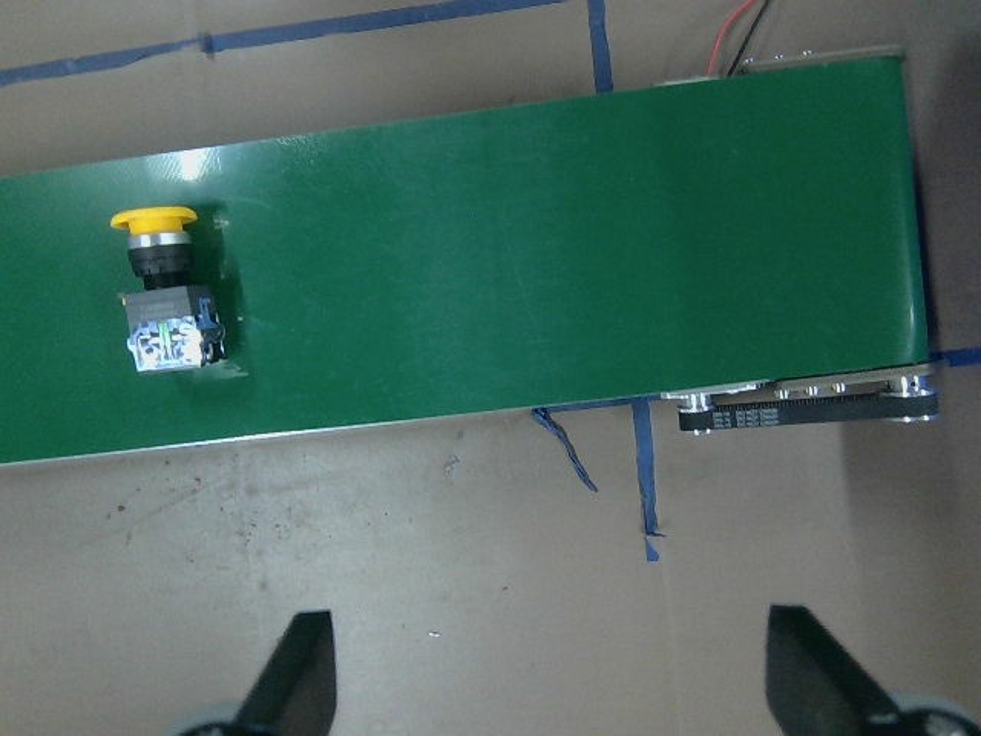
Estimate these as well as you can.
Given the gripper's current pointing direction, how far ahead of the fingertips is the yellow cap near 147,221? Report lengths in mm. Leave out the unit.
203
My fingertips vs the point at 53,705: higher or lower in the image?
higher
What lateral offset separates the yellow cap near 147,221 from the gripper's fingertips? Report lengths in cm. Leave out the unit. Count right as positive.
-18.3
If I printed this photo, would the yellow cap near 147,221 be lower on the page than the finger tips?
no
